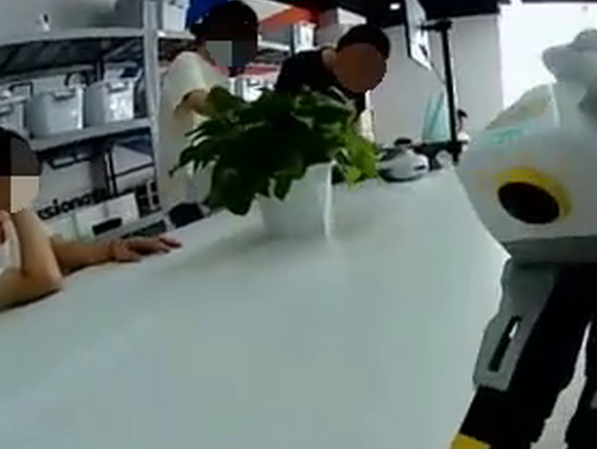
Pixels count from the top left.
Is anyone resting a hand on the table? Yes, a person on the left has a hand resting on the table.
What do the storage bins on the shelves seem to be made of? They seem to be made of plastic.
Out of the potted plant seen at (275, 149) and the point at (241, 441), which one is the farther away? The potted plant seen at (275, 149)
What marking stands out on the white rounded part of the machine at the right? It has a dark oval ringed in yellow.
